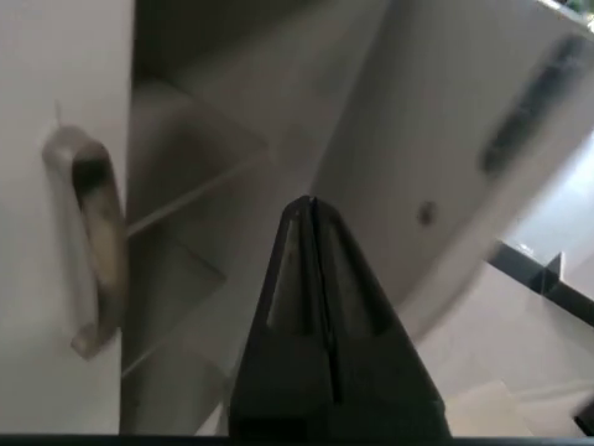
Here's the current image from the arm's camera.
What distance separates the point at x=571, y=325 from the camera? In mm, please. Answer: 690mm.
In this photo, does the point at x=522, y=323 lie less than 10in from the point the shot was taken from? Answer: No.
